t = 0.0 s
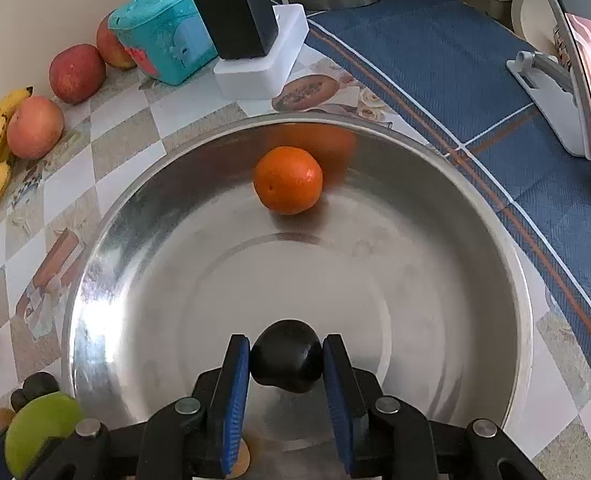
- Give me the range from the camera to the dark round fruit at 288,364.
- 111 millimetres
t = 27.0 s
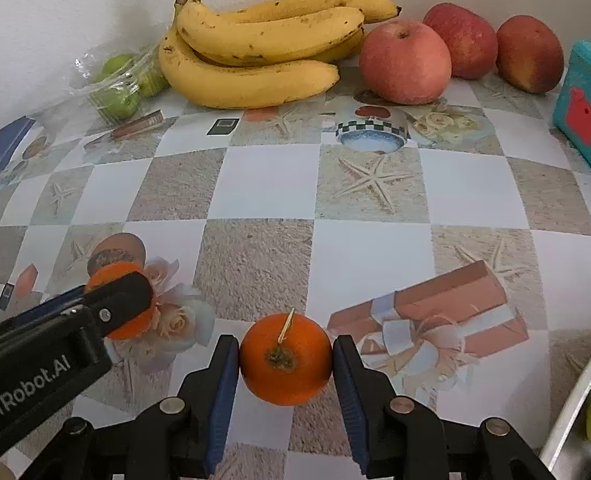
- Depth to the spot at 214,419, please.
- 74 millimetres
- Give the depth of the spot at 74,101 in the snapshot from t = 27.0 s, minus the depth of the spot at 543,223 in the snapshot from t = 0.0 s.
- 113 millimetres
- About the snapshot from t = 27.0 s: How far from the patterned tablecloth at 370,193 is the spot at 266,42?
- 140 millimetres
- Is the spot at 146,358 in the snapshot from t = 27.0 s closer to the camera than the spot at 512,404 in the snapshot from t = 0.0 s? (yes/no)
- no
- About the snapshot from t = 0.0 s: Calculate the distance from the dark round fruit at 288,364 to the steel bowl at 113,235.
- 131 millimetres
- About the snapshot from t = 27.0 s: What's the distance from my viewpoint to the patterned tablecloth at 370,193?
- 191 millimetres
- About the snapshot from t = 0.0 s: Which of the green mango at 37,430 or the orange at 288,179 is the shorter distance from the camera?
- the green mango
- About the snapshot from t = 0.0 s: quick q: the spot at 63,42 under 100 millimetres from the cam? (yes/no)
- no
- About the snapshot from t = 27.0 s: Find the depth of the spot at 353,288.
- 162 millimetres
